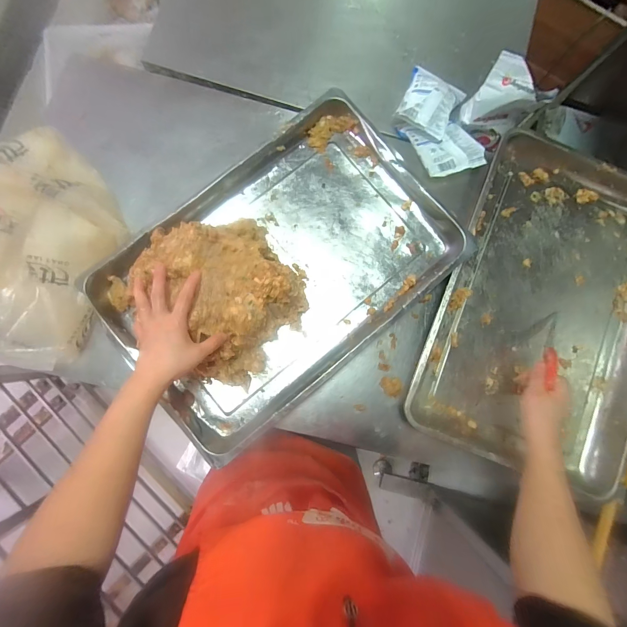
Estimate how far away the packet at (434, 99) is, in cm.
64.8
